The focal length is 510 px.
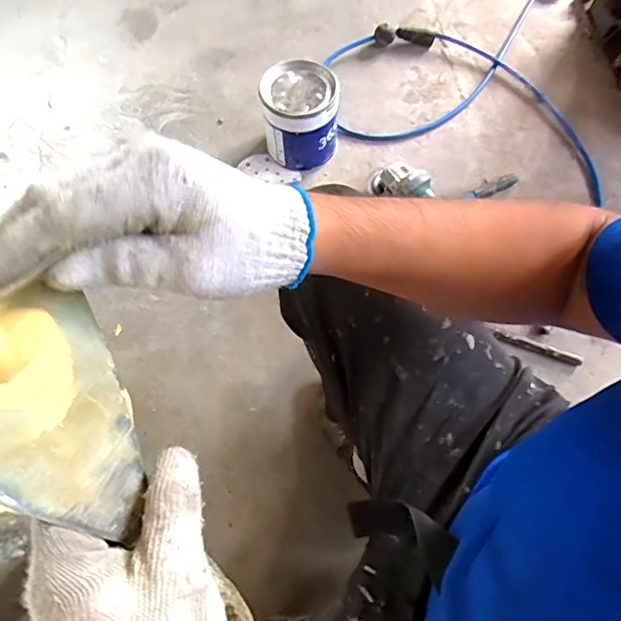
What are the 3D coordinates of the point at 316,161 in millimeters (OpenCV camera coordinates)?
(13, -314, 1067)

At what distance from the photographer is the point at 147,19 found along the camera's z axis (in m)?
1.305

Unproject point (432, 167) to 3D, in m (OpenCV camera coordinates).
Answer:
(0.257, -0.301, 1.070)

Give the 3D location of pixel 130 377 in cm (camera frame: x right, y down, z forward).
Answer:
(-30.8, 11.6, 86.9)

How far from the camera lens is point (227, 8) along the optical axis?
130.2 centimetres

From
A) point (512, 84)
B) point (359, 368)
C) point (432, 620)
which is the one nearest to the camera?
point (432, 620)

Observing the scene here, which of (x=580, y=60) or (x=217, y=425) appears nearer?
(x=217, y=425)

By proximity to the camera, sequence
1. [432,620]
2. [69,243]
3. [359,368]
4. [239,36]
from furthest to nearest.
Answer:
[239,36]
[359,368]
[432,620]
[69,243]

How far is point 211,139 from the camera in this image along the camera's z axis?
1119 millimetres

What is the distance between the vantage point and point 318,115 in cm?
95.9

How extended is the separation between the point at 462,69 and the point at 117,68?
82.9 centimetres

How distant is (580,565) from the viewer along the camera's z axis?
10.28 inches

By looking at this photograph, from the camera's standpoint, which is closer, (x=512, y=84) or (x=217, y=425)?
(x=217, y=425)

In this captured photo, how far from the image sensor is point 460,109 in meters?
1.144

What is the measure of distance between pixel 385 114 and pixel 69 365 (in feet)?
3.439

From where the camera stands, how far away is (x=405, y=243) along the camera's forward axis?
11.26 inches

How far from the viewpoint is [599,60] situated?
1.217 metres

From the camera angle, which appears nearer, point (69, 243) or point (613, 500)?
point (69, 243)

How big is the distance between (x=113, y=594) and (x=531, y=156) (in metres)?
1.099

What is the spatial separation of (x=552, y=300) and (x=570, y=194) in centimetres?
81.7

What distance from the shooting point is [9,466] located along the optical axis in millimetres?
211

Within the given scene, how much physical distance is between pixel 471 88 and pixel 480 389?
3.077 ft

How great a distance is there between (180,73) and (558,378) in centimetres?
100.8
